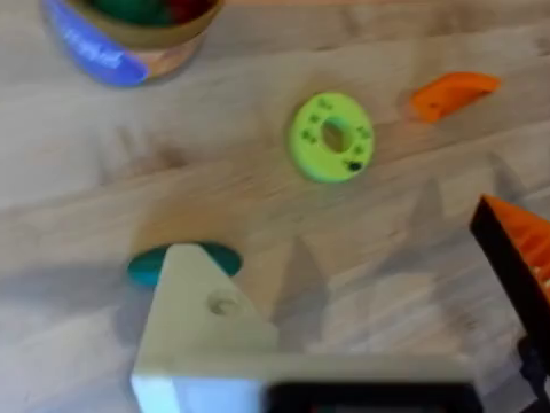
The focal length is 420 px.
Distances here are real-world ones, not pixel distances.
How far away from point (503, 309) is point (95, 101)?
0.496 meters

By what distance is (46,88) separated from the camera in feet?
1.172

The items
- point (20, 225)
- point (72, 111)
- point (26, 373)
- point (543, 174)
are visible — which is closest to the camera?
point (26, 373)

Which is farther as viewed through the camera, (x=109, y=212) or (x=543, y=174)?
(x=543, y=174)

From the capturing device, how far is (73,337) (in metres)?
0.316

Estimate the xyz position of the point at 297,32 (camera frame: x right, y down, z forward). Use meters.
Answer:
(0.026, -0.199, 0.480)

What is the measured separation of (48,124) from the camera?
351mm

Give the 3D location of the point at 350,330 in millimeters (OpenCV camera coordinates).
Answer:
(74, 122, 407)

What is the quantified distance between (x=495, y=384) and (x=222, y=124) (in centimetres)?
40.9

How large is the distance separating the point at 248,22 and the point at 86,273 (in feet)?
1.008

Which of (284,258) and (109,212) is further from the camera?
(284,258)

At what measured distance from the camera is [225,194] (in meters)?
0.395

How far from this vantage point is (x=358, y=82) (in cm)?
49.8

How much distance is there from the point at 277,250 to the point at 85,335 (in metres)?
0.178

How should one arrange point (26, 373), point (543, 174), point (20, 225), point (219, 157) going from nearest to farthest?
point (26, 373) < point (20, 225) < point (219, 157) < point (543, 174)

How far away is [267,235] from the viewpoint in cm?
40.1

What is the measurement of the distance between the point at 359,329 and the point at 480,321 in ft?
0.540

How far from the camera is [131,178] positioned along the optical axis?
365mm

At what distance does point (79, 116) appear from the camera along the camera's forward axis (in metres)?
0.363

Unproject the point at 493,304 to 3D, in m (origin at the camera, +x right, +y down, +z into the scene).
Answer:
(0.257, 0.115, 0.489)

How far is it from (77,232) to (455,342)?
39.5cm

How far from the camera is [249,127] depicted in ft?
1.392

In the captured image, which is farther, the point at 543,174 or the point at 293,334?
the point at 543,174
